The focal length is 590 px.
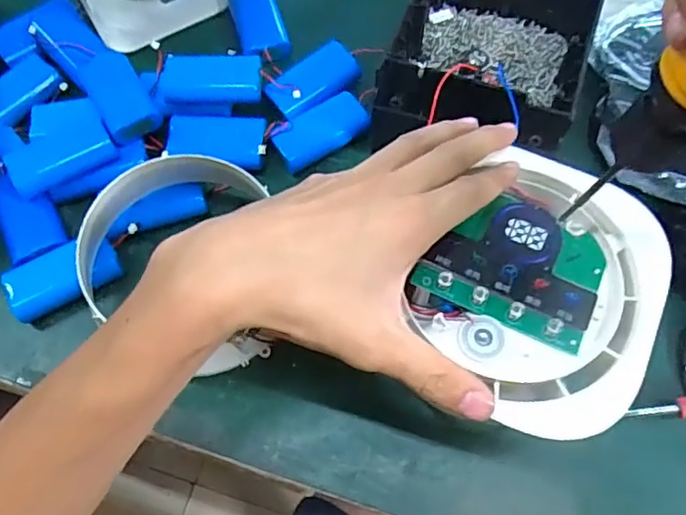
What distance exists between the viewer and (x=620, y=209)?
29.7cm

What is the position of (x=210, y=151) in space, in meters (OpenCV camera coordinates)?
(-0.090, -0.072, 0.400)

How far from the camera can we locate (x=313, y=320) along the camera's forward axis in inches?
9.20

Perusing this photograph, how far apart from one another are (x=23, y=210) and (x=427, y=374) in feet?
0.98

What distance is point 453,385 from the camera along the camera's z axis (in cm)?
24.3

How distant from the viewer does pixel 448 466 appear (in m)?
0.33

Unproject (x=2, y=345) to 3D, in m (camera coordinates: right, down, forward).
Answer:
(-0.213, 0.055, 0.366)

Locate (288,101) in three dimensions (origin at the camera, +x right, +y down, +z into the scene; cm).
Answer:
(-3.8, -10.9, 41.1)

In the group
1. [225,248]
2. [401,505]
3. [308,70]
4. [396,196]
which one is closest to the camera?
[225,248]

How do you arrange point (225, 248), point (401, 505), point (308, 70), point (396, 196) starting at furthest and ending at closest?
point (308, 70)
point (401, 505)
point (396, 196)
point (225, 248)

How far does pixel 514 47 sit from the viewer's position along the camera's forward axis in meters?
0.41

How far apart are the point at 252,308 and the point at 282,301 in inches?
0.47

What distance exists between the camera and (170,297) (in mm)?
223

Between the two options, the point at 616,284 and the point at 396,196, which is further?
the point at 616,284

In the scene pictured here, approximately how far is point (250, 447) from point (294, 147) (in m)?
0.19

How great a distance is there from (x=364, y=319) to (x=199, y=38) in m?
0.33

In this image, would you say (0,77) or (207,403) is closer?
(207,403)

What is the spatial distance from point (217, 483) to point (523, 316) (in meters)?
0.90

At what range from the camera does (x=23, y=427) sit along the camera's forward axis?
25.5 cm

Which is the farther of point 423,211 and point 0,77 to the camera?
point 0,77

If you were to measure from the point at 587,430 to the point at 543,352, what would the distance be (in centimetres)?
3.7

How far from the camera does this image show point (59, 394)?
249 mm

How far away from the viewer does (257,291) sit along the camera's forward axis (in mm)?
226
